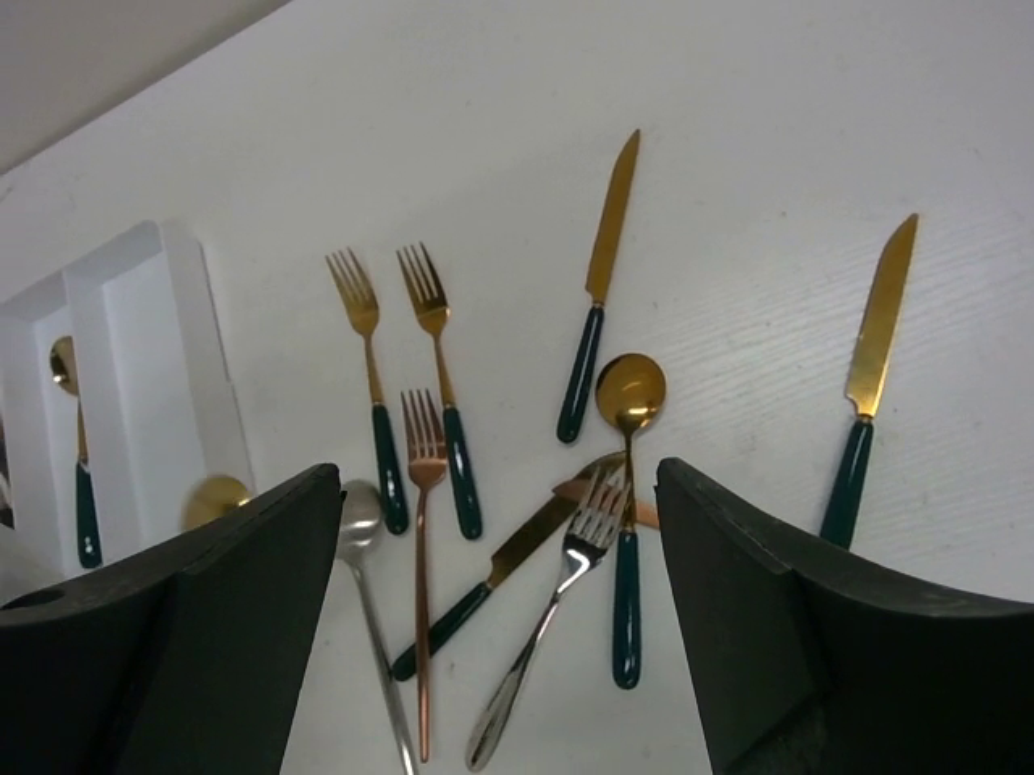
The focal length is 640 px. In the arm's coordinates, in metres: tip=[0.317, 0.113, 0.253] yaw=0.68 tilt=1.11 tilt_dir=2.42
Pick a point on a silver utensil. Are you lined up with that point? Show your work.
Silver utensil: pixel (593, 528)
Spot straight below the gripper: (647, 505)
Gap right in the image ≈ -0.030 m
Gap up in the image ≈ -0.013 m
Image right, in the arm's axes = (cos(yaw), sin(yaw)) = (cos(0.68), sin(0.68)) = (0.778, 0.629)
Image up, in the arm's axes = (-sin(yaw), cos(yaw)) = (-0.629, 0.778)
Move = gap right × image right + gap up × image up = -0.030 × (0.778, 0.629) + (-0.013) × (-0.629, 0.778) = (-0.015, -0.029) m
Goal = tip + move = (0.317, 0.113) + (-0.015, -0.029) = (0.302, 0.084) m
Distance to move = √((-0.015)² + (-0.029)²) = 0.033 m
Lined up (within 0.02 m)? 0.033 ≥ 0.02, so no
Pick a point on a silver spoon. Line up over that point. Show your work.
Silver spoon: pixel (361, 509)
Spot straight below the gripper: (647, 505)
Gap right in the image ≈ -0.179 m
Gap up in the image ≈ 0.000 m
Image right, in the arm's axes = (cos(yaw), sin(yaw)) = (cos(0.68), sin(0.68)) = (0.778, 0.629)
Image up, in the arm's axes = (-sin(yaw), cos(yaw)) = (-0.629, 0.778)
Move = gap right × image right + gap up × image up = -0.179 × (0.778, 0.629) + 0.000 × (-0.629, 0.778) = (-0.139, -0.113) m
Goal = tip + move = (0.317, 0.113) + (-0.139, -0.113) = (0.178, 0.000) m
Distance to move = √((-0.139)² + (-0.113)²) = 0.179 m
Lined up to begin with (within 0.02 m)? 0.179 ≥ 0.02, so no
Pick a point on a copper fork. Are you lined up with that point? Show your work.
Copper fork: pixel (425, 436)
Spot straight below the gripper: (647, 505)
Gap right in the image ≈ -0.135 m
Gap up in the image ≈ 0.045 m
Image right, in the arm's axes = (cos(yaw), sin(yaw)) = (cos(0.68), sin(0.68)) = (0.778, 0.629)
Image up, in the arm's axes = (-sin(yaw), cos(yaw)) = (-0.629, 0.778)
Move = gap right × image right + gap up × image up = -0.135 × (0.778, 0.629) + 0.045 × (-0.629, 0.778) = (-0.133, -0.050) m
Goal = tip + move = (0.317, 0.113) + (-0.133, -0.050) = (0.184, 0.063) m
Distance to move = √((-0.133)² + (-0.050)²) = 0.142 m
Lined up (within 0.02 m)? 0.142 ≥ 0.02, so no
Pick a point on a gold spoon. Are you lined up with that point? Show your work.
Gold spoon: pixel (630, 388)
Spot straight below the gripper: (647, 505)
Gap right in the image ≈ -0.004 m
Gap up in the image ≈ 0.065 m
Image right, in the arm's axes = (cos(yaw), sin(yaw)) = (cos(0.68), sin(0.68)) = (0.778, 0.629)
Image up, in the arm's axes = (-sin(yaw), cos(yaw)) = (-0.629, 0.778)
Move = gap right × image right + gap up × image up = -0.004 × (0.778, 0.629) + 0.065 × (-0.629, 0.778) = (-0.044, 0.048) m
Goal = tip + move = (0.317, 0.113) + (-0.044, 0.048) = (0.273, 0.161) m
Distance to move = √((-0.044)² + 0.048²) = 0.065 m
Lined up (within 0.02 m)? 0.065 ≥ 0.02, so no
